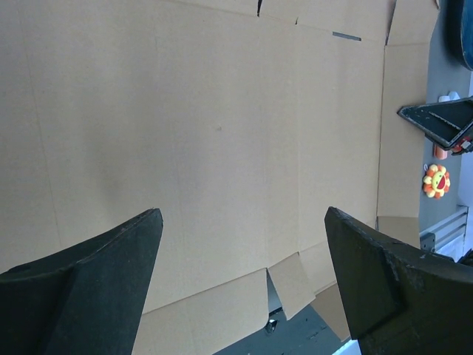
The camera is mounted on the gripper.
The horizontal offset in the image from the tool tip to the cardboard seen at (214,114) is 2.5 cm to the left.
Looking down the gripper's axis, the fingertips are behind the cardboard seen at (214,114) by 13.0 cm.
